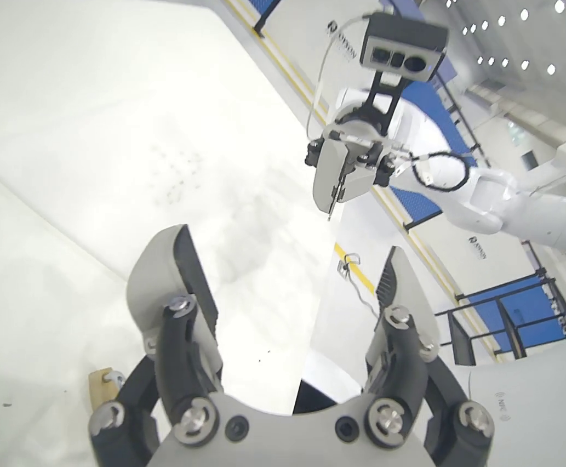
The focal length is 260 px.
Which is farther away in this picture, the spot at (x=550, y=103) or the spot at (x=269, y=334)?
The spot at (x=550, y=103).
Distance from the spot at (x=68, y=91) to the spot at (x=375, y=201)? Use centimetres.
Approximately 341 cm.
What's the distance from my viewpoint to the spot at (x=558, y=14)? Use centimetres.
Approximately 369 cm.
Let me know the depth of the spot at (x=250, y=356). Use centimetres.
Approximately 32 cm.
